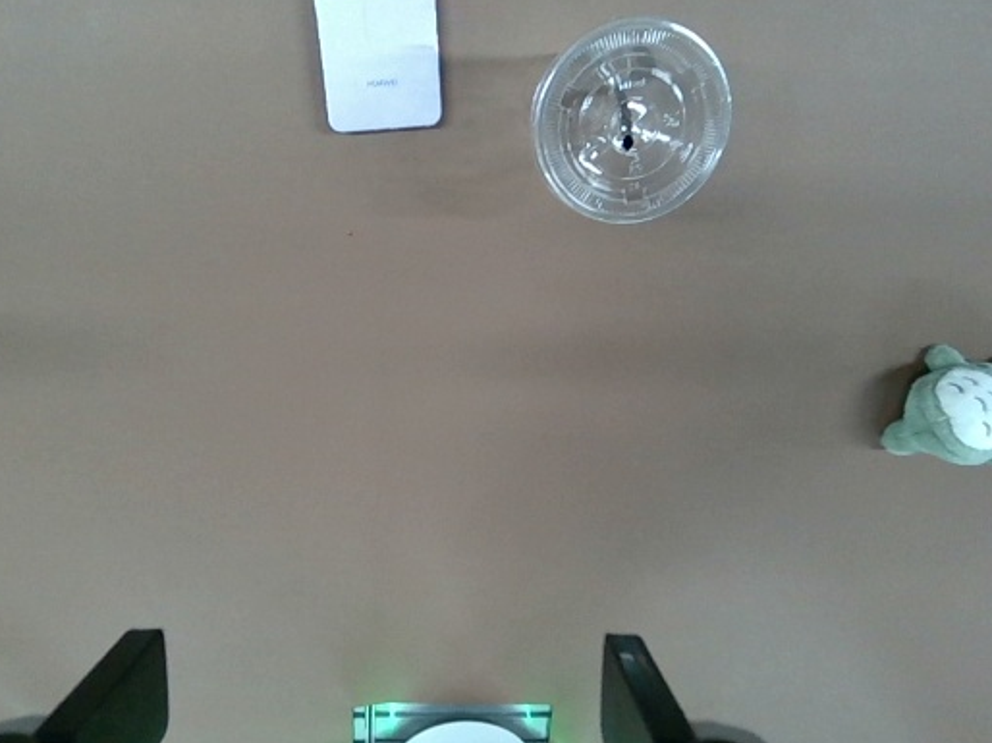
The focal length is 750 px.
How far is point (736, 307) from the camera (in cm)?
56.7
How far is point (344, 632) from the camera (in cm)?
68.9
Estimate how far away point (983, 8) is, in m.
0.484
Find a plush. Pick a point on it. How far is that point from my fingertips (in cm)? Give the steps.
Where the fingertips would meet: at (391, 653), depth ≈ 16.4 cm
Plush: at (969, 412), depth ≈ 53.8 cm
Ahead = object depth − fingertip depth = 53.8 − 16.4 = 37.4 cm
Right of the fingertips ≈ 39.6 cm
Down from the fingertips ≈ -3.7 cm
Total distance = √(ahead² + right² + down²) = √(37.4² + 39.6² + (-3.7)²) = 54.6 cm
